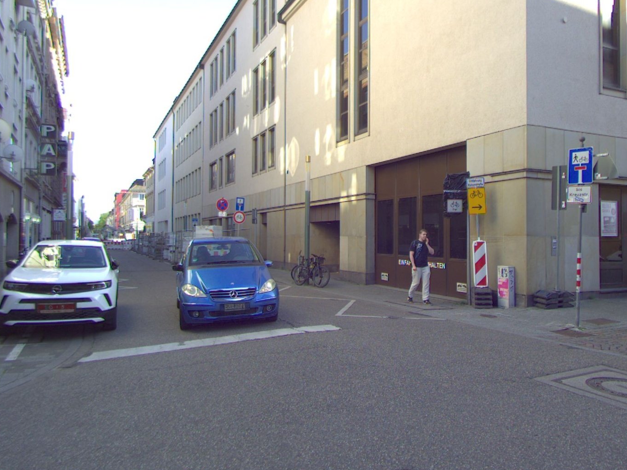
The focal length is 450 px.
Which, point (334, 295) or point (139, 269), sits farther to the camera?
point (139, 269)

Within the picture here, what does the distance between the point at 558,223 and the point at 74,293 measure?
10.3m

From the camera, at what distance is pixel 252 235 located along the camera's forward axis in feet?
88.1

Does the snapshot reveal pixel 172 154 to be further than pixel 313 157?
Yes

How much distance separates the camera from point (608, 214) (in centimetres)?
1149

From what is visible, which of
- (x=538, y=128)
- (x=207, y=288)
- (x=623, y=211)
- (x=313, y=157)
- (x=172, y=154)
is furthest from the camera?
(x=172, y=154)

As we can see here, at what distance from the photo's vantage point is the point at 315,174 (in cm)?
1948

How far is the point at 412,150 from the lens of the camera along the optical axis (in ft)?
45.0

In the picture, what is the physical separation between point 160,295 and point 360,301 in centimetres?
532

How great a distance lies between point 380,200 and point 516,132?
6.73 m

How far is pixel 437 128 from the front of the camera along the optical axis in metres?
12.6

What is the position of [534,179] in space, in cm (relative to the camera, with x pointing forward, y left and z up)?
(1030, -508, 122)

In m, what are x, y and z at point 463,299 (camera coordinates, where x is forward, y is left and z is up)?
(11.27, -3.75, -1.54)

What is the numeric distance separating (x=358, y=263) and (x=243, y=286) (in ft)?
28.9

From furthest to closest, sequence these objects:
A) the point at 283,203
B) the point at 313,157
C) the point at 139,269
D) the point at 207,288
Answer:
the point at 283,203
the point at 139,269
the point at 313,157
the point at 207,288

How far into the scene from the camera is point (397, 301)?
10.8 meters

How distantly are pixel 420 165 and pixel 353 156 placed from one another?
333cm

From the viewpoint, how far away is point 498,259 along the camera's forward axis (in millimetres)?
10754

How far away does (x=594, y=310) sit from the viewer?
9.38 m

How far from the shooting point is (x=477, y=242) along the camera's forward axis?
35.4 feet

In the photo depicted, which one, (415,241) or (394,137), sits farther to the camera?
(394,137)

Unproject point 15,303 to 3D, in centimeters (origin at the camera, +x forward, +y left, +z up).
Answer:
(701, 455, -101)

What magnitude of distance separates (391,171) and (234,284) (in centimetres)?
870
